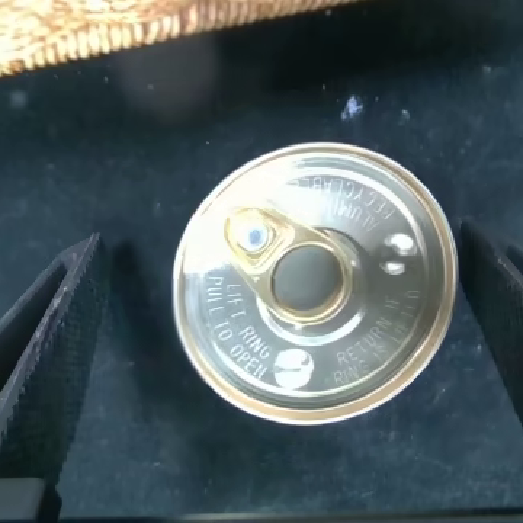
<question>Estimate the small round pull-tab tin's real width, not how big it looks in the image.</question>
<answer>6.0 cm.</answer>
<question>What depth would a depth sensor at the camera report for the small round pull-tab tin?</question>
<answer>10.0 cm.</answer>
